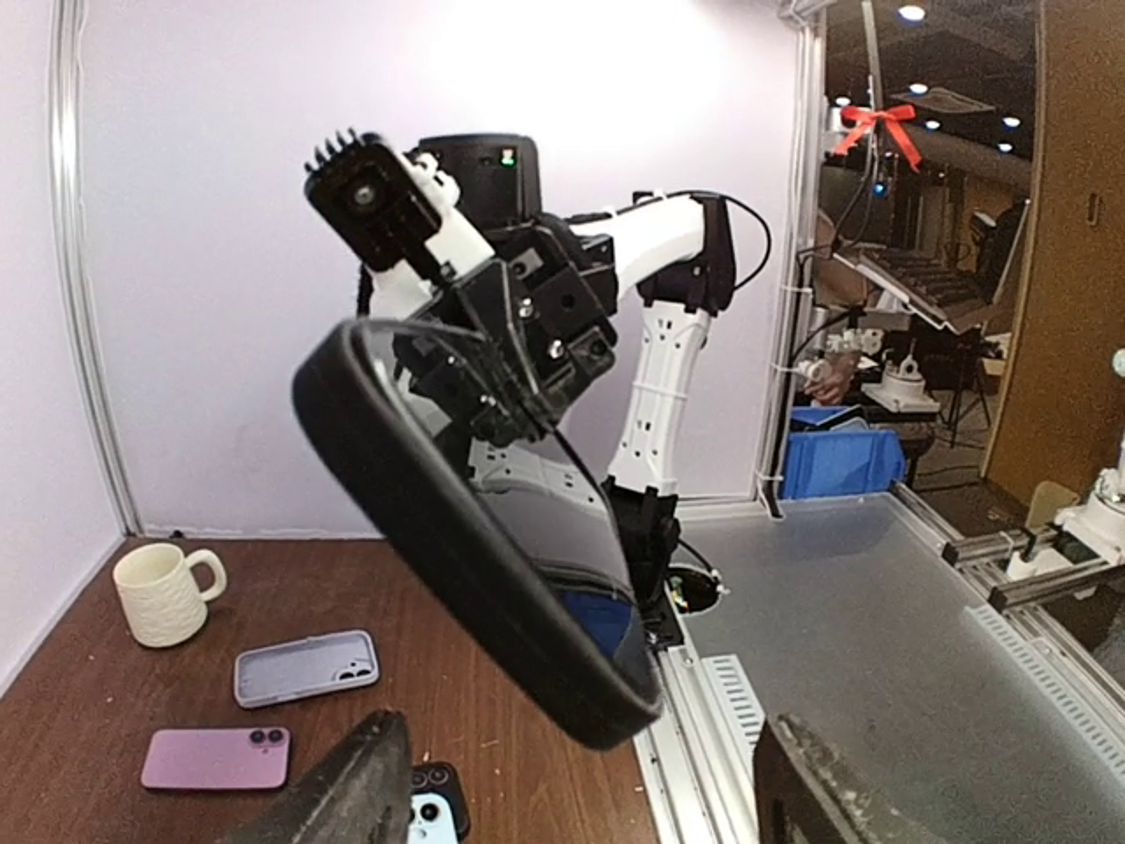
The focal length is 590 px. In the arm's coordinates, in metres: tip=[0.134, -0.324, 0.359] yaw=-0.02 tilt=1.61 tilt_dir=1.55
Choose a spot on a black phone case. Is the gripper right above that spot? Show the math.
Black phone case: at (357, 421)
Going straight down, the gripper lands at: (584, 746)
Gap right in the picture ≈ -0.027 m
Gap up in the picture ≈ -0.003 m
Picture right, in the arm's axes = (cos(yaw), sin(yaw)) = (cos(-0.02), sin(-0.02)) = (1.000, -0.020)
Picture up, in the arm's axes = (-sin(yaw), cos(yaw)) = (0.020, 1.000)
Move = gap right × picture right + gap up × picture up = -0.027 × (1.000, -0.020) + (-0.003) × (0.020, 1.000) = (-0.027, -0.002) m
New position = tip + move = (0.134, -0.324) + (-0.027, -0.002) = (0.107, -0.326) m
Length of the move = √((-0.027)² + (-0.002)²) = 0.027 m
Lined up (within 0.02 m)? 0.027 ≥ 0.02, so no
